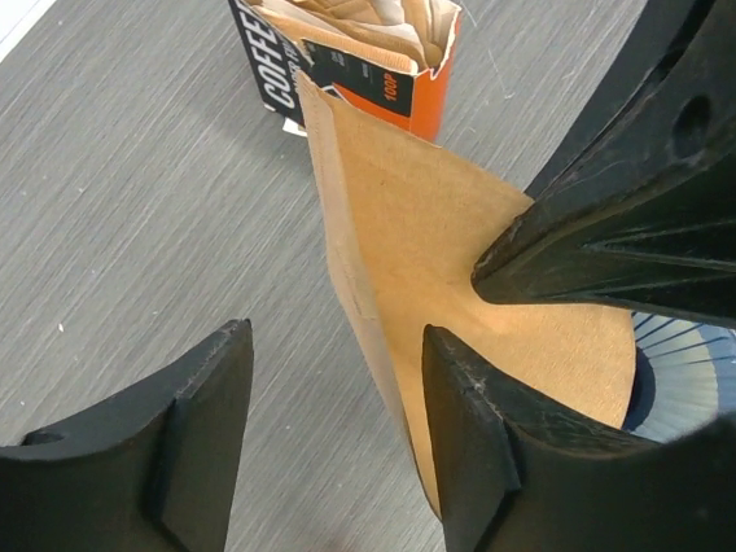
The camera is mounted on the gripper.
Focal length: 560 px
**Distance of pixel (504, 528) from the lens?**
3.0 in

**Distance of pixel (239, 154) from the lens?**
17.4 in

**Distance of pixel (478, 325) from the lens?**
6.1 in

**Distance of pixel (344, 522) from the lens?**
14.9 in

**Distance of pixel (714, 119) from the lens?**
2.9 in

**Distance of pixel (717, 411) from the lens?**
10.2 in

